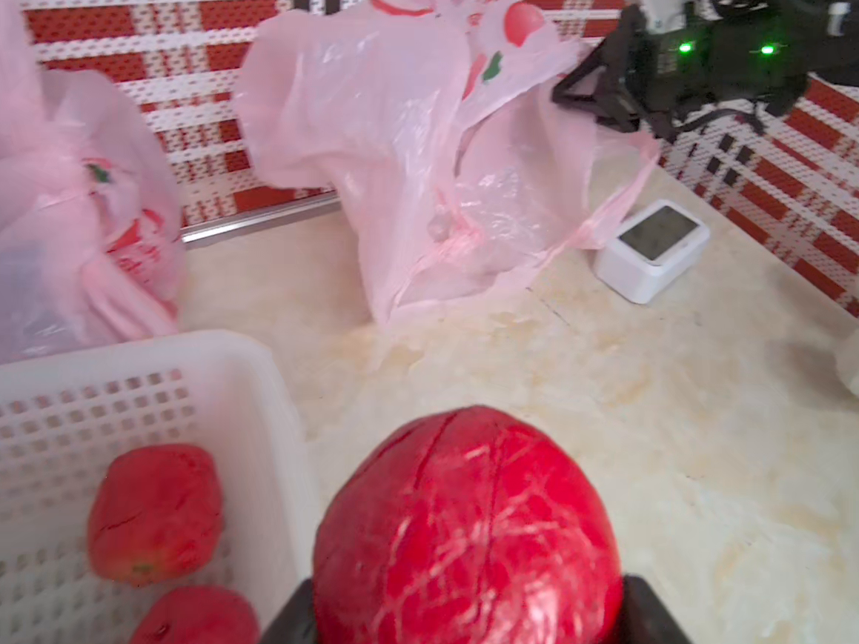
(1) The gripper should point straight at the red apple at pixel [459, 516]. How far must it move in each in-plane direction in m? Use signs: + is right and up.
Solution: (-0.001, 0.029)
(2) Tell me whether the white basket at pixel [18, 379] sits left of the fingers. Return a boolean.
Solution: True
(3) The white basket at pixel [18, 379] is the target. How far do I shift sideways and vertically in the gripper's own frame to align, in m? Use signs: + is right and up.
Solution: (-0.233, -0.053)
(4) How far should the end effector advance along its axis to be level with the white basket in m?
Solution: 0.157
